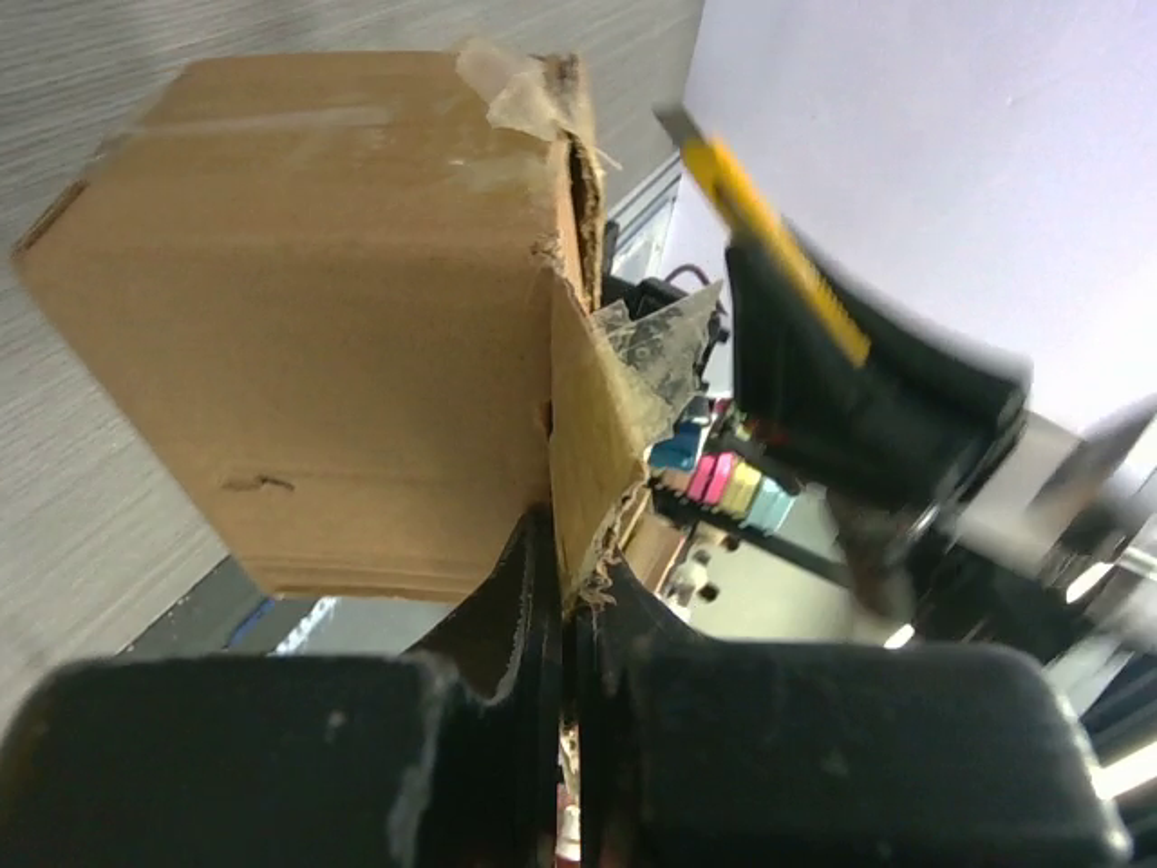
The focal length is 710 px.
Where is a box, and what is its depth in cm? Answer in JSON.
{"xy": [322, 275], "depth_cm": 11.3}
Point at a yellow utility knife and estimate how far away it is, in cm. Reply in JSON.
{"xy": [709, 161], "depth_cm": 27.2}
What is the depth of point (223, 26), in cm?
24.3
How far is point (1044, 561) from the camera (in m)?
0.27
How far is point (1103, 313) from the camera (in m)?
0.73
